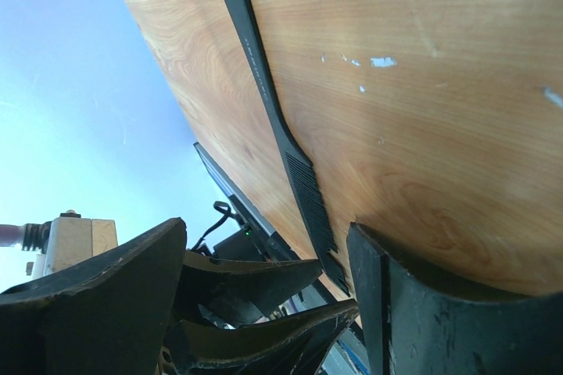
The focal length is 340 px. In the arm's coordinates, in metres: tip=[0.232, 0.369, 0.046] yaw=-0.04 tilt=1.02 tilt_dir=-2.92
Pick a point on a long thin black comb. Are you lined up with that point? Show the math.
Long thin black comb: at (298, 163)
Spot straight below the gripper: (328, 188)
Error right in the picture ≈ -0.022 m
Error up in the picture ≈ -0.006 m (measured parallel to the ground, though from here the point appears above the landing spot)
Picture right, in the arm's axes = (cos(yaw), sin(yaw)) = (cos(-0.04), sin(-0.04)) = (0.999, -0.040)
Picture up, in the arm's axes = (-sin(yaw), cos(yaw)) = (0.040, 0.999)
Move = error right × picture right + error up × picture up = -0.022 × (0.999, -0.040) + (-0.006) × (0.040, 0.999) = (-0.022, -0.005) m
Goal = tip + move = (0.232, 0.369) + (-0.022, -0.005) = (0.210, 0.364) m
Distance to move = √((-0.022)² + (-0.005)²) = 0.023 m
Lined up (within 0.02 m)? 0.023 ≥ 0.02, so no
